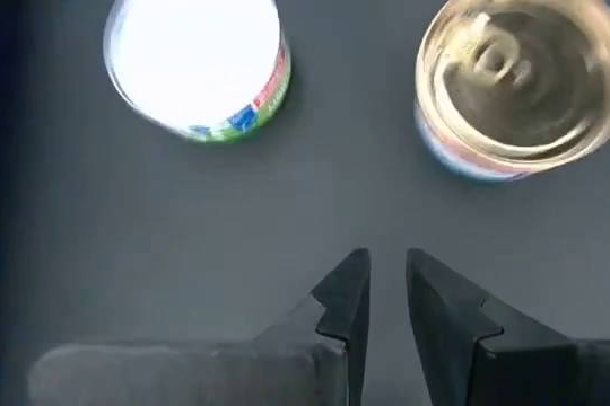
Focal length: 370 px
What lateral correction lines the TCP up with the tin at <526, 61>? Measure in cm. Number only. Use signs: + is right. 6
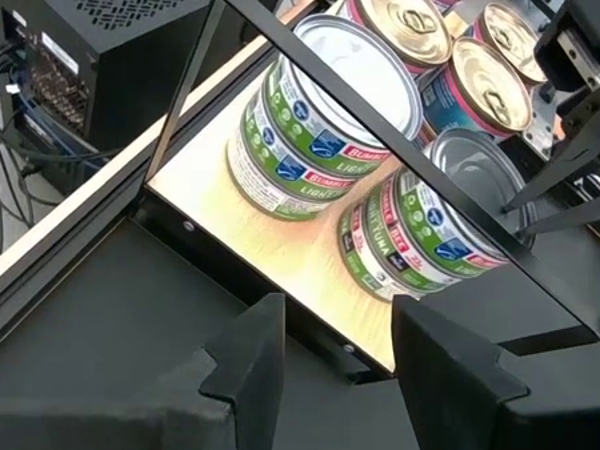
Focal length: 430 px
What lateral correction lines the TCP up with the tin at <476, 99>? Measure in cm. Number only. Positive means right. 11
